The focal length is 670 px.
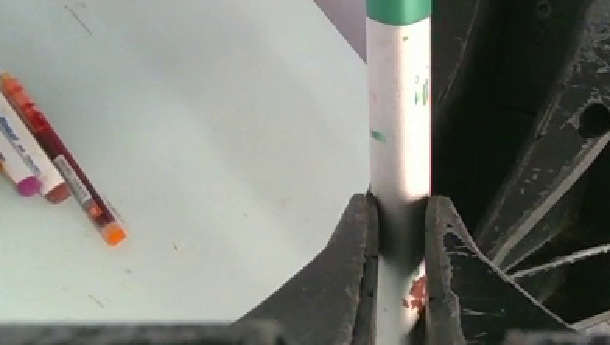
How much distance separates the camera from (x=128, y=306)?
1.263 ft

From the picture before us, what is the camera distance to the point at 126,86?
1.507ft

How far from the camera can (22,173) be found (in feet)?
1.24

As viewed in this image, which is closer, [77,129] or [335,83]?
[77,129]

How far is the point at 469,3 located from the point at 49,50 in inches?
12.92

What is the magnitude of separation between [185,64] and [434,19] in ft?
1.11

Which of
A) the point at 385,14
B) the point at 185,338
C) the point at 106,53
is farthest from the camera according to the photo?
the point at 106,53

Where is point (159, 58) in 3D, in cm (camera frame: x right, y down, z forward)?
(-9.9, -8.1, 48.8)

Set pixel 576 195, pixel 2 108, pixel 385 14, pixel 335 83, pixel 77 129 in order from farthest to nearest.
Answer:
pixel 335 83 > pixel 77 129 > pixel 2 108 > pixel 576 195 > pixel 385 14

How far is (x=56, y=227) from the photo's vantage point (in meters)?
0.38

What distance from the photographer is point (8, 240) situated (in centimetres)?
36.6

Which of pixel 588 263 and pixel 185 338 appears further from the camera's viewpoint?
pixel 588 263

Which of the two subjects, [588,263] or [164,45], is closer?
[588,263]

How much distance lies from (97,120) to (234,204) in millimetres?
100

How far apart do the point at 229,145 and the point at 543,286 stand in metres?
0.33

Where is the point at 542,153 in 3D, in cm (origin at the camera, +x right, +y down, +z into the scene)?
(5.8, -0.5, 15.7)

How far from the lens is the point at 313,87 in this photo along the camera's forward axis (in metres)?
0.58

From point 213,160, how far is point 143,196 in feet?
0.20

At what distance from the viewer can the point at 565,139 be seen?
6.12 inches

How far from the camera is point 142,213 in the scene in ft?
1.37

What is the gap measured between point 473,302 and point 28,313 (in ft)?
1.02

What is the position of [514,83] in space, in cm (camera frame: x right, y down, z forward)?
(6.0, -2.6, 18.4)

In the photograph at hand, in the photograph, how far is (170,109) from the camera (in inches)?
18.58
